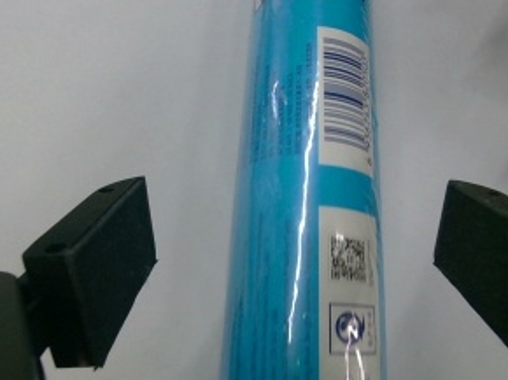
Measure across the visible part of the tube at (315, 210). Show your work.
Physical span: about 5.2 cm
Edge pixels: (239, 210), (379, 210)
Apparent span = 379 - 239 = 140 px
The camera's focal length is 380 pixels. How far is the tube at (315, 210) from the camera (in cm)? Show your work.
Depth = focal length * physical span / apparent span = 380 * 5.2 / 140 = 14.1 cm
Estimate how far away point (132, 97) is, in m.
0.204
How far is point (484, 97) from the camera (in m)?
0.210
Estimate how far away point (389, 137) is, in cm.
20.0
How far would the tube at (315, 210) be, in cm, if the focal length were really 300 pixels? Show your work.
Depth = focal length * physical span / apparent span = 300 * 5.2 / 140 = 11.1 cm
